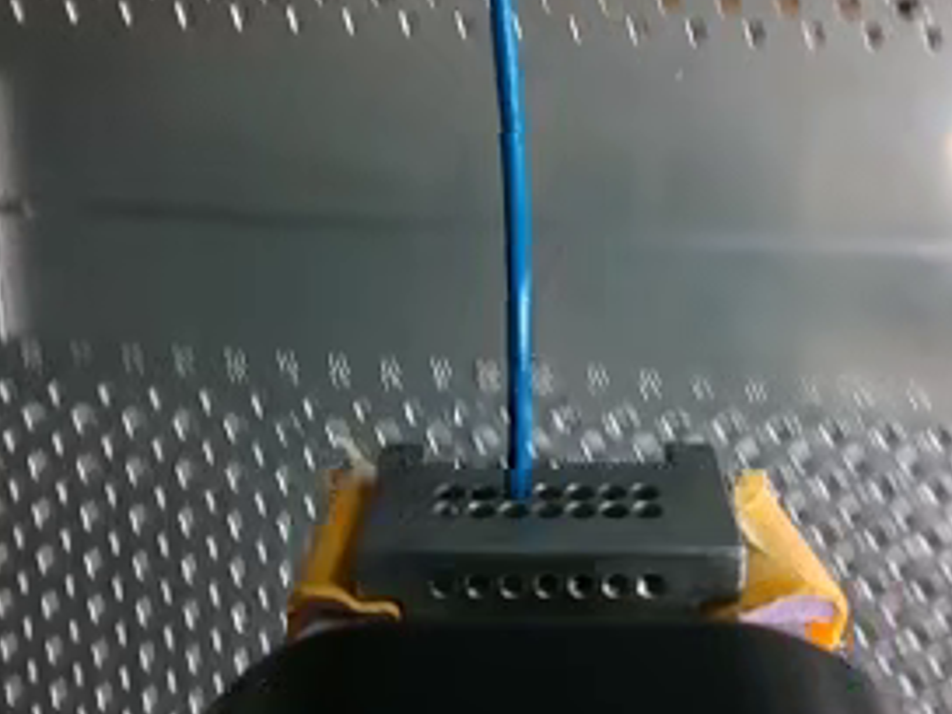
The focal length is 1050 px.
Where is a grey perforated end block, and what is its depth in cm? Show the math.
Position in the image: (621, 540)
Opposite edges: (362, 530), (736, 530)
Apparent size = 736 - 362 = 374 px
Actual size: about 3.9 cm
Distance = focal length * actual size / apparent size = 1050 * 3.9 / 374 = 10.9 cm
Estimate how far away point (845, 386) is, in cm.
39.5
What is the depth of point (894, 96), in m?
0.367
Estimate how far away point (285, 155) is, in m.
0.386
